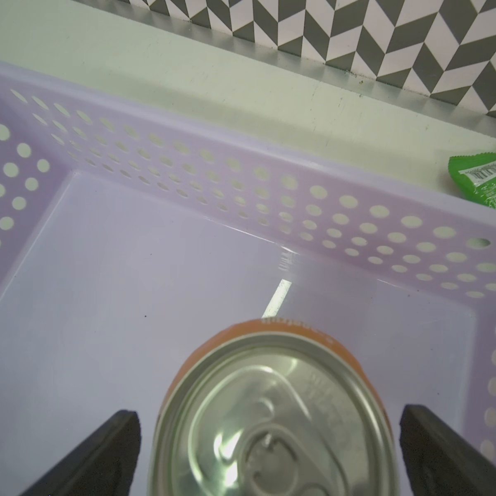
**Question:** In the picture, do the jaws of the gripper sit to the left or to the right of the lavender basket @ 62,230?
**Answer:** right

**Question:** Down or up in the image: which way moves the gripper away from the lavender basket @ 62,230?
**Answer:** down

